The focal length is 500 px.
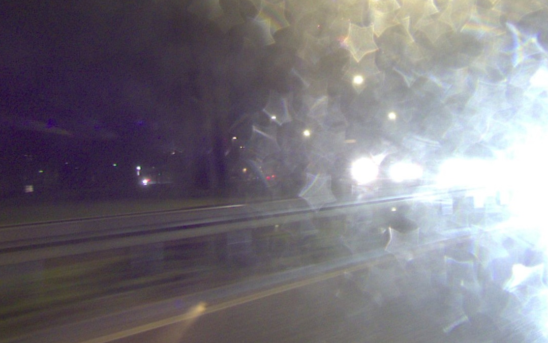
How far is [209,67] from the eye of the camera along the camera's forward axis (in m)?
21.3

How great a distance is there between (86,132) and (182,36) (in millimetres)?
47999

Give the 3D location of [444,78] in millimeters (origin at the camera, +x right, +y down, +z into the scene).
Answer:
(8996, -4729, 26710)

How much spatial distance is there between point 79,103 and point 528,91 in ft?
181

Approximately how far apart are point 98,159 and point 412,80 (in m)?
71.1

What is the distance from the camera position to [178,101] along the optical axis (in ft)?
68.1

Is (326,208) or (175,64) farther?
(175,64)

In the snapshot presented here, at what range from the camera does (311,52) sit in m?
9.07

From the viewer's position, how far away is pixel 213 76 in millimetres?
22403

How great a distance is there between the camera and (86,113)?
6374 cm

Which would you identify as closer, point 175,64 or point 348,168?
point 175,64

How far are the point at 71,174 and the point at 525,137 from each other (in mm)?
64822

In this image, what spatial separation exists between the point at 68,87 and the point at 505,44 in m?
61.9

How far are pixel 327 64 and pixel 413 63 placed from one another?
373 cm

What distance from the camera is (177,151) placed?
21.0 m

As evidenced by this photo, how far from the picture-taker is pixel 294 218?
263 inches

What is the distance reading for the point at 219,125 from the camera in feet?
73.9

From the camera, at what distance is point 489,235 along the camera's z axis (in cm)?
884

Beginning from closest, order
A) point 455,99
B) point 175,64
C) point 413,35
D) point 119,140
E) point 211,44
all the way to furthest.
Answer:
point 413,35 → point 175,64 → point 211,44 → point 455,99 → point 119,140

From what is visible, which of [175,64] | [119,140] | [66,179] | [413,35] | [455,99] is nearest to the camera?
[413,35]

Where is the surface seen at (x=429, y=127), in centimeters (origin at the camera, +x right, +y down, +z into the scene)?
(2035, -549, 6646)

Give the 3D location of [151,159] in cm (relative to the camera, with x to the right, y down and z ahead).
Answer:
(-1866, -177, 7599)
